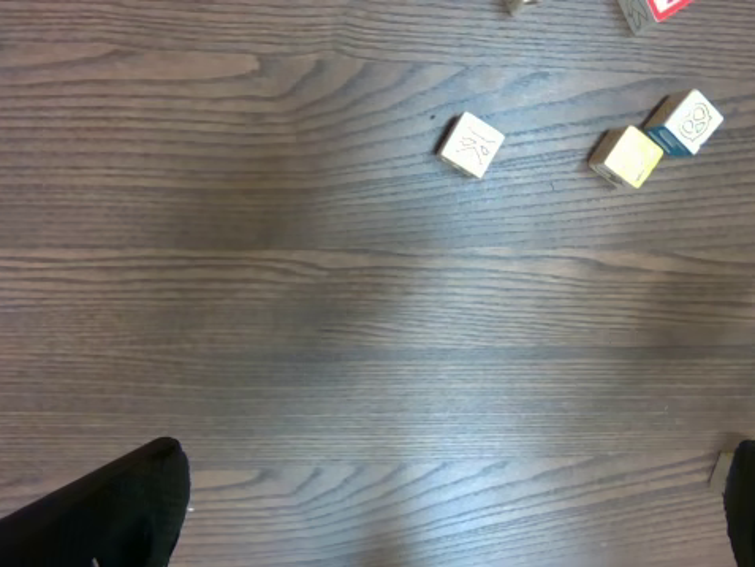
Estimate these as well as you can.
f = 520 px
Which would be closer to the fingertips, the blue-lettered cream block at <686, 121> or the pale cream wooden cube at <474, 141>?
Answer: Looking at the blue-lettered cream block at <686, 121> and the pale cream wooden cube at <474, 141>, the one closer to the robot's fingers is the pale cream wooden cube.
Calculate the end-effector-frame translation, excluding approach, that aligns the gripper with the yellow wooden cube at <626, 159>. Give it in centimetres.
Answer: To aim the arm at the yellow wooden cube at <626, 159>, jog it 11 centimetres right and 0 centimetres up.
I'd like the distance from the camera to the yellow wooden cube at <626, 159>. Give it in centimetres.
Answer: In this image, the depth of the yellow wooden cube at <626, 159> is roughly 33 centimetres.
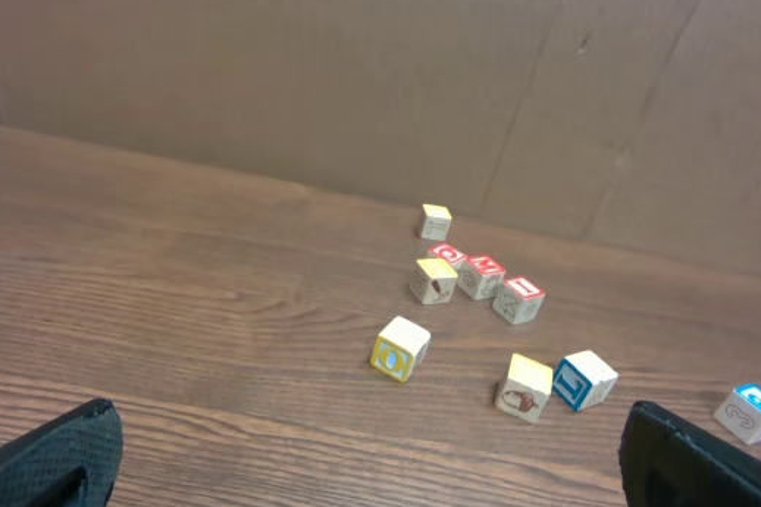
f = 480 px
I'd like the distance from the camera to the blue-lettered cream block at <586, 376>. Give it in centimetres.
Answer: In this image, the depth of the blue-lettered cream block at <586, 376> is roughly 34 centimetres.
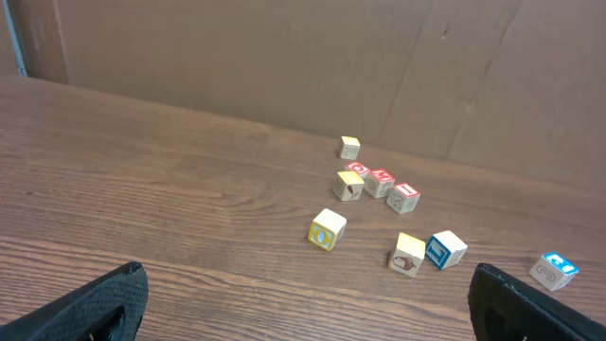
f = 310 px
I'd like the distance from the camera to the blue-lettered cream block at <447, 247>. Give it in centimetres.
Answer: In this image, the depth of the blue-lettered cream block at <447, 247> is roughly 34 centimetres.
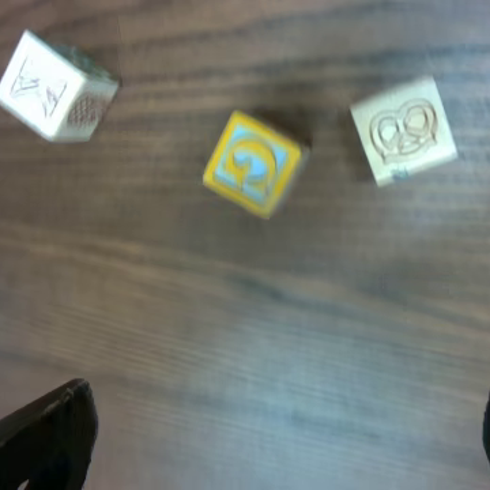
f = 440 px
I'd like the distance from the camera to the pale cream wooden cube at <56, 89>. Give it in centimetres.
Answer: In this image, the depth of the pale cream wooden cube at <56, 89> is roughly 17 centimetres.
